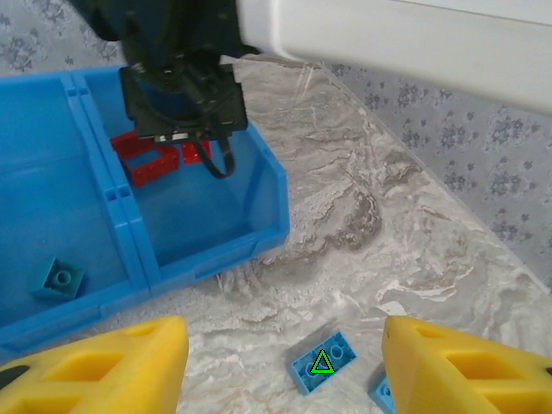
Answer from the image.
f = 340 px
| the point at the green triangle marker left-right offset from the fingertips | right by 39 mm |
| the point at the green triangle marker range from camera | 338 mm |
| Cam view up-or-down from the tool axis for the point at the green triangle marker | down |
